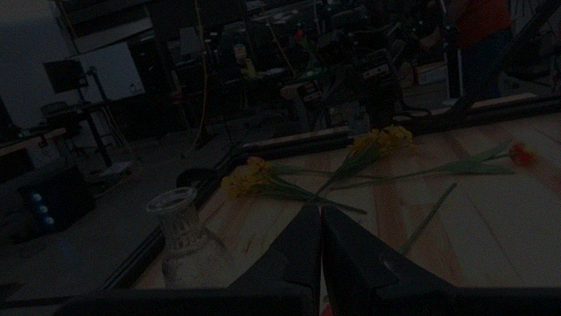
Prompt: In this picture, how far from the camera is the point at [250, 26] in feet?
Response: around 15.5 feet

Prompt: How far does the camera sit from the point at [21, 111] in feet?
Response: around 14.8 feet

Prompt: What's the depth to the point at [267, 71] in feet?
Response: around 14.7 feet

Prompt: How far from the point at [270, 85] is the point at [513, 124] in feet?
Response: around 13.8 feet

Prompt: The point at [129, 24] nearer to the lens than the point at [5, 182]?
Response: no

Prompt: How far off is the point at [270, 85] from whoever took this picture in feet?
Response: around 15.4 feet

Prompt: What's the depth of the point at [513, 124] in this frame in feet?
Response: around 2.1 feet

